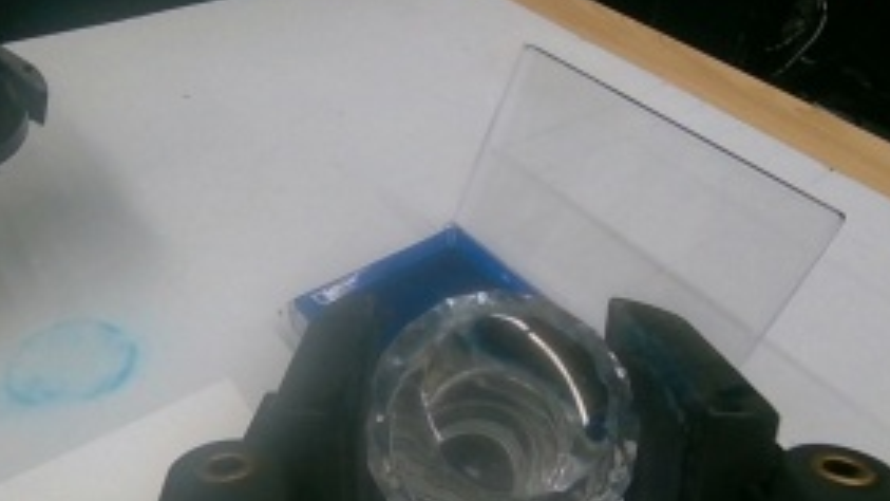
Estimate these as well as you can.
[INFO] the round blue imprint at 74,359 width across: 0.048 meters.
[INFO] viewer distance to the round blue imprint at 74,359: 0.269 meters.
